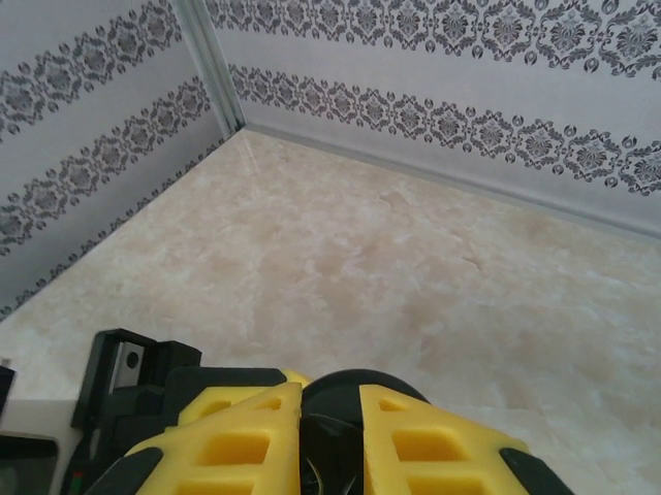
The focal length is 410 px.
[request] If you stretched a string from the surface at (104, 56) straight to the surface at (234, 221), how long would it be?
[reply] 32.0 cm
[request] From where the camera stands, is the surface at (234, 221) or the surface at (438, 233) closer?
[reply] the surface at (438, 233)
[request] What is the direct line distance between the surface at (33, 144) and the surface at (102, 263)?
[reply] 19.3 cm
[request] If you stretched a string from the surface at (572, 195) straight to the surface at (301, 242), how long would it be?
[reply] 36.2 cm
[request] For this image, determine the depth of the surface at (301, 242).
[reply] 56.0 cm
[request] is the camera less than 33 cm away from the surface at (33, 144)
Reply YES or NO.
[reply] NO
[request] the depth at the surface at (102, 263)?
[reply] 60.0 cm
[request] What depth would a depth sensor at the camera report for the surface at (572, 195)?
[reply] 52.2 cm
